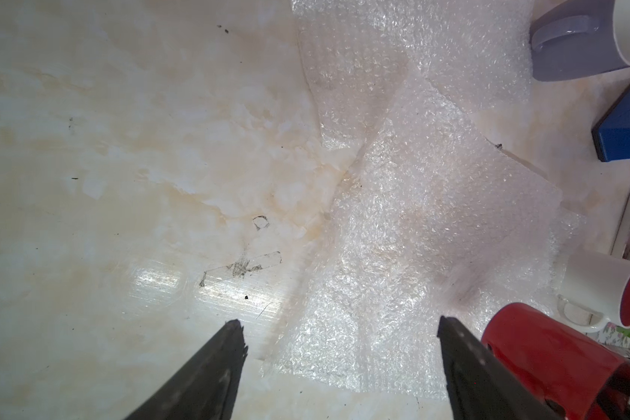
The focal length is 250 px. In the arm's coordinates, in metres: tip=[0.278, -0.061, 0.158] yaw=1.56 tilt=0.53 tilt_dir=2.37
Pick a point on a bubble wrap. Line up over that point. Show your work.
Bubble wrap: pixel (452, 24)
Where the gripper would land: (277, 242)
Offset right in the picture ≈ 0.186 m
Offset up in the picture ≈ 0.205 m
Picture right, in the arm's axes = (cos(yaw), sin(yaw)) = (cos(1.56), sin(1.56)) = (0.011, 1.000)
Picture up, in the arm's axes = (-sin(yaw), cos(yaw)) = (-1.000, 0.011)
Move = offset right · picture right + offset up · picture up = 0.186 · (0.011, 1.000) + 0.205 · (-1.000, 0.011) = (-0.203, 0.188) m
Target = tip + move = (0.278, -0.061) + (-0.203, 0.188) = (0.075, 0.127) m
Distance to move = √((-0.203)² + 0.188²) = 0.277 m
Already lined up (within 0.02 m)? 0.277 ≥ 0.02, so no
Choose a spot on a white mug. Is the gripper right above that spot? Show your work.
White mug: pixel (606, 284)
Where the gripper would land: (277, 242)
Offset right in the picture ≈ 0.426 m
Offset up in the picture ≈ -0.084 m
Picture right, in the arm's axes = (cos(yaw), sin(yaw)) = (cos(1.56), sin(1.56)) = (0.011, 1.000)
Picture up, in the arm's axes = (-sin(yaw), cos(yaw)) = (-1.000, 0.011)
Move = offset right · picture right + offset up · picture up = 0.426 · (0.011, 1.000) + (-0.084) · (-1.000, 0.011) = (0.089, 0.425) m
Target = tip + move = (0.278, -0.061) + (0.089, 0.425) = (0.367, 0.364) m
Distance to move = √(0.089² + 0.425²) = 0.434 m
Lined up (within 0.02 m)? 0.434 ≥ 0.02, so no
